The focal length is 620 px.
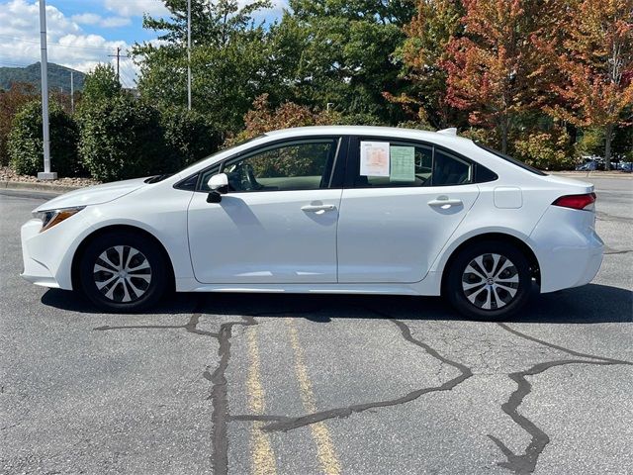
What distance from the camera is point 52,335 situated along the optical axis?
4.69 metres

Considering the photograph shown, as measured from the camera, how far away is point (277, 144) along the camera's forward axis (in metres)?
5.26

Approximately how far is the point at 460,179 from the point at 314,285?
4.95ft

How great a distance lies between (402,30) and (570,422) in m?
24.0

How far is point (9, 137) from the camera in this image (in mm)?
17172

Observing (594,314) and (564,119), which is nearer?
(594,314)

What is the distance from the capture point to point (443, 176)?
16.9ft

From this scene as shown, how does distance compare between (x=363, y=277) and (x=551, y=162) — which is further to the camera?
(x=551, y=162)

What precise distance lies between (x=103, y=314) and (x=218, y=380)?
1762 mm

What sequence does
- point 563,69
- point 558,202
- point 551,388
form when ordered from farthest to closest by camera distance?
point 563,69 → point 558,202 → point 551,388

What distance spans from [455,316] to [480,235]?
2.51 feet

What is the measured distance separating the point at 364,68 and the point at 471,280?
24.6m

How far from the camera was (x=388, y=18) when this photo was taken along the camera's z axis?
29156 mm

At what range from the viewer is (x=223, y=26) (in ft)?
95.6

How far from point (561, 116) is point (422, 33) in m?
6.26

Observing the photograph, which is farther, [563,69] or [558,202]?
[563,69]

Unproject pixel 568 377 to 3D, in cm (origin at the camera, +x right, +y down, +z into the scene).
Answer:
(167, 93, 410)

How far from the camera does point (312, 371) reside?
13.4 feet

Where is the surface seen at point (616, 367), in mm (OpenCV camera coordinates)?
(2083, 902, 4285)

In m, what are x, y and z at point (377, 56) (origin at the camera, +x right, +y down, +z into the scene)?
(2.72, -8.08, 27.66)

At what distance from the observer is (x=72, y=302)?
18.2ft

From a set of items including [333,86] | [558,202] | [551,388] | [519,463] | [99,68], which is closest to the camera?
[519,463]

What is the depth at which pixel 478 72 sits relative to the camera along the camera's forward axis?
2264 centimetres
